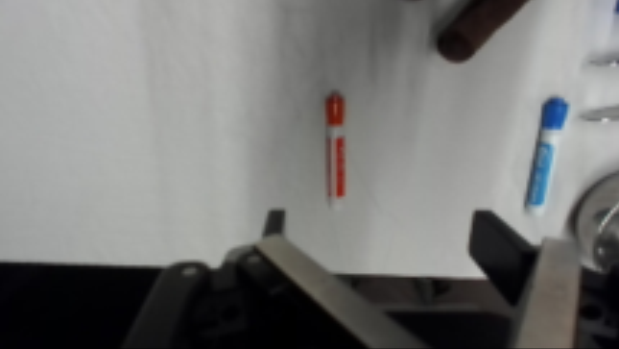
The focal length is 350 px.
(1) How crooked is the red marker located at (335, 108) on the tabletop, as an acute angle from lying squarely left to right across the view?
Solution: 88°
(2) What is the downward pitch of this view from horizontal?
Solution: 69°
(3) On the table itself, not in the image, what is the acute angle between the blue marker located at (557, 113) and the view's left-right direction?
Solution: 90°
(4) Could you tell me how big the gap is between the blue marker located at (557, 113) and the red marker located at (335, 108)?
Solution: 194 millimetres
